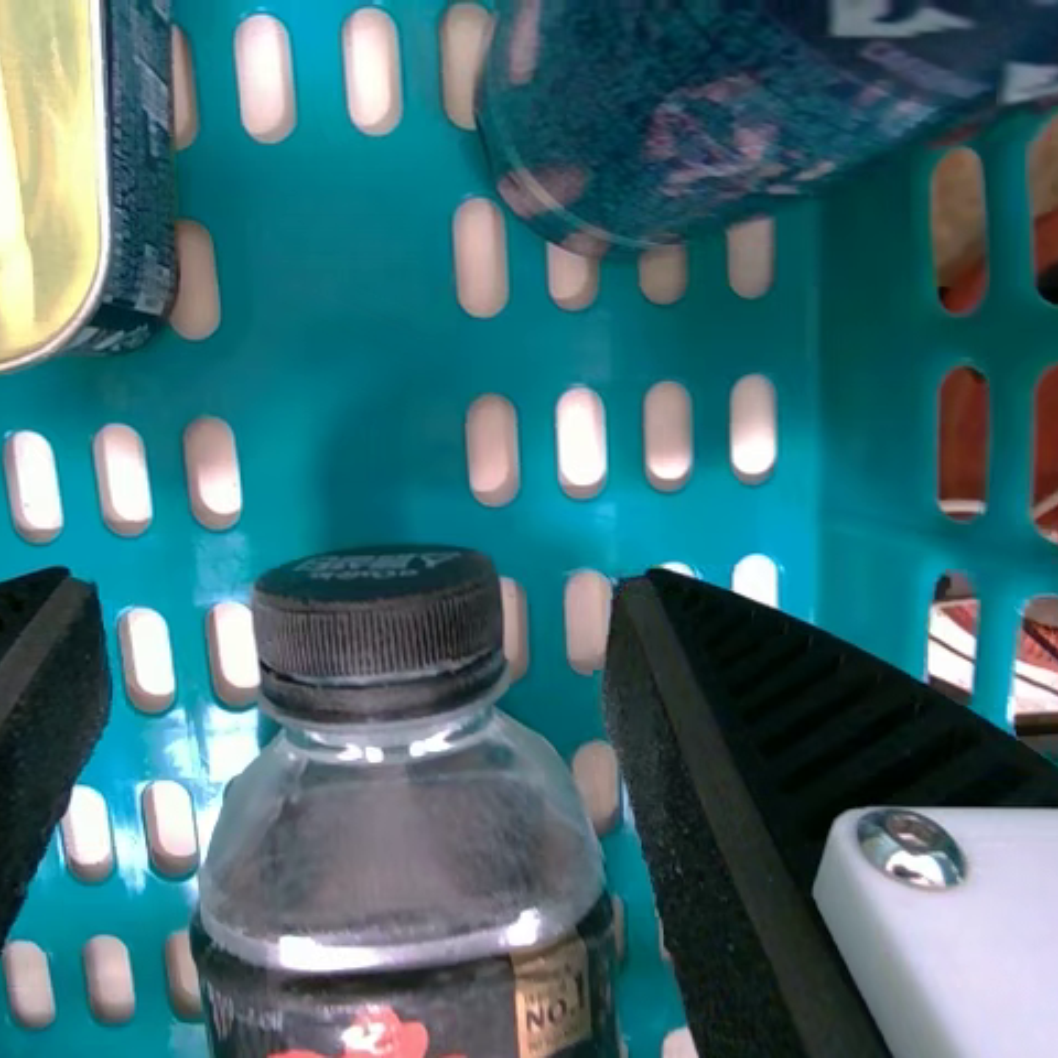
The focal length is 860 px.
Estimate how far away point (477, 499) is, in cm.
17.6
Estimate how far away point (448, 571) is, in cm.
13.2
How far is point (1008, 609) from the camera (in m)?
0.134
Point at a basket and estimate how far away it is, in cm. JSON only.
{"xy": [351, 362], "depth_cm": 17.1}
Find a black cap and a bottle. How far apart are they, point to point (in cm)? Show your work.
Black cap: pixel (369, 633), depth ≈ 12.2 cm
Bottle: pixel (404, 902), depth ≈ 11.9 cm
Difference across the image ≈ 3.7 cm
Depth difference = 12.2 - 11.9 = 0.3 cm
Distance = √(difference across the image² + depth difference²) = √(3.7² + 0.3²) = 3.7 cm
